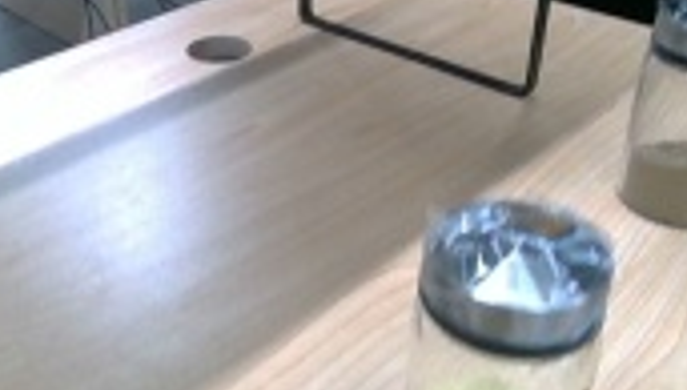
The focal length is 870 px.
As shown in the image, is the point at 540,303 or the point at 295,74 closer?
the point at 540,303

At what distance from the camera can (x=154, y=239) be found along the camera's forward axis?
49.0 cm

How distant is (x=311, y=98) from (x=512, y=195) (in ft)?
0.56

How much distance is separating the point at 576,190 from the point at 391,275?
13.9 centimetres

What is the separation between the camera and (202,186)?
53.6cm

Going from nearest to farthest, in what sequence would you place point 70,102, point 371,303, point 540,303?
1. point 540,303
2. point 371,303
3. point 70,102

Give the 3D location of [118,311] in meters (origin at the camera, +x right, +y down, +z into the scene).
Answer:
(-0.115, 0.059, 0.436)

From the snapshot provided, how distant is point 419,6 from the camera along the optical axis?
0.80 m

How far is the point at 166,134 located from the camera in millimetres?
588

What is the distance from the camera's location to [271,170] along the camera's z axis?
0.55m

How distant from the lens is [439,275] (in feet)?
0.94

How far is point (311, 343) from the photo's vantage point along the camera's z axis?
42.6cm

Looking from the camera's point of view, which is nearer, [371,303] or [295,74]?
[371,303]

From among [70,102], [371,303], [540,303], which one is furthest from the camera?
[70,102]

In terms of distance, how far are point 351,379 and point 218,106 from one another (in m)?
0.28

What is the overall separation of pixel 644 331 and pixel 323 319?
0.496 feet

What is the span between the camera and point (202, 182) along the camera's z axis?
0.54 meters

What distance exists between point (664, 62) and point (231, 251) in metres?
0.25

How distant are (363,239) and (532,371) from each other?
8.49 inches

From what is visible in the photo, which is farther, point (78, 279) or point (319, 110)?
point (319, 110)

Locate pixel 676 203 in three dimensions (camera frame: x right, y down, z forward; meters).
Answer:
(0.178, 0.003, 0.504)

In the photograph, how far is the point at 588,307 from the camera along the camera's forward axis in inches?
11.17

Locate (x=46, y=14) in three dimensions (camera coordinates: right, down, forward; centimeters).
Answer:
(-76.3, -46.3, 213.1)
